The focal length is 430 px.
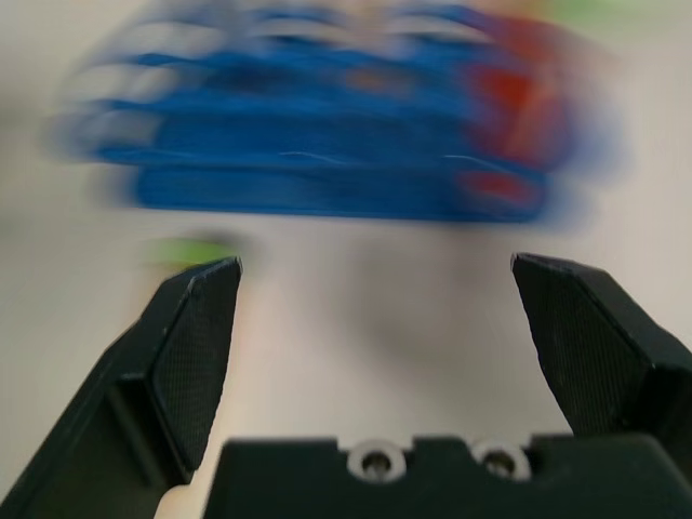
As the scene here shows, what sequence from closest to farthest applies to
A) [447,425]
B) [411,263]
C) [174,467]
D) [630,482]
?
1. [630,482]
2. [174,467]
3. [447,425]
4. [411,263]

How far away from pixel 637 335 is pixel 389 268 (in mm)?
150

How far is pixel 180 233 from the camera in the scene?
0.230 meters

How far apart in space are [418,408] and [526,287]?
0.105m

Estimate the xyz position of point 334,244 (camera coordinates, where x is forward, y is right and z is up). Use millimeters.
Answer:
(219, -4, 7)

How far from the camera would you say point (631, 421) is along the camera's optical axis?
0.209 ft

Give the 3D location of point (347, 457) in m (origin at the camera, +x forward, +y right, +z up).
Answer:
(0.051, 0.001, -0.024)

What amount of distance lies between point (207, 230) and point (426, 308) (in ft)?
0.400

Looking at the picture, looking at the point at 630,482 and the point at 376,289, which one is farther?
the point at 376,289

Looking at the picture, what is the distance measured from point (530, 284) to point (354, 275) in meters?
0.122

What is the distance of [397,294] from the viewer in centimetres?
20.6

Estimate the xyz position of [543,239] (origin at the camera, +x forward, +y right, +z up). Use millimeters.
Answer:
(209, 98, 9)

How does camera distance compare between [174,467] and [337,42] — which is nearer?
[174,467]

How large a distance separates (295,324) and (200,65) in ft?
0.462

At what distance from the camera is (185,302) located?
0.239 feet

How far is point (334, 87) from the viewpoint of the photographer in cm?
20.5

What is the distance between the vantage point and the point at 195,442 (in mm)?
72

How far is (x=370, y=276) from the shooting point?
0.692ft

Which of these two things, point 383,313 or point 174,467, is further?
point 383,313

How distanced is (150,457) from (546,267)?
0.080 m

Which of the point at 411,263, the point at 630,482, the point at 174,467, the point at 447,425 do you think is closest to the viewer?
the point at 630,482

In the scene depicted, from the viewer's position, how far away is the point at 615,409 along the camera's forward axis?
0.067m

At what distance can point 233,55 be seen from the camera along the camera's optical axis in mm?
217
